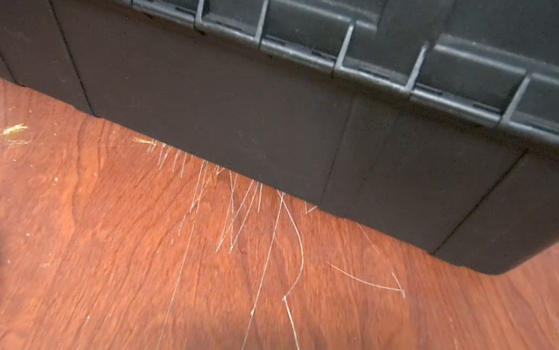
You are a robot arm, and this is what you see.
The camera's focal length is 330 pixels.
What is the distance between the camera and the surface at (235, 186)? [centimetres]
20.9cm
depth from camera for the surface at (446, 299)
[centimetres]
17.6cm
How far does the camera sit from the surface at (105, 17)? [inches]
6.6in
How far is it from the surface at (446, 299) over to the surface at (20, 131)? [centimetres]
28.0cm
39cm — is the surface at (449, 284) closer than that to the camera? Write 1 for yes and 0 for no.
1
